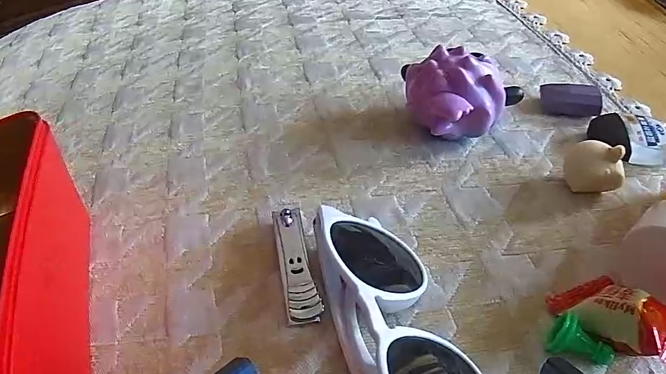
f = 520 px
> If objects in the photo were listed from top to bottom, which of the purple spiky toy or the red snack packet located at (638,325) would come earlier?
the purple spiky toy
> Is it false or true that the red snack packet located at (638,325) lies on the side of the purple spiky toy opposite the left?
true
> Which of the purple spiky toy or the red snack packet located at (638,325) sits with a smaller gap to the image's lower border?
the red snack packet
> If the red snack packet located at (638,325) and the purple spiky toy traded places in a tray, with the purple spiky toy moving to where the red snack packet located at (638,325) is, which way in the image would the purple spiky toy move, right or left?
right
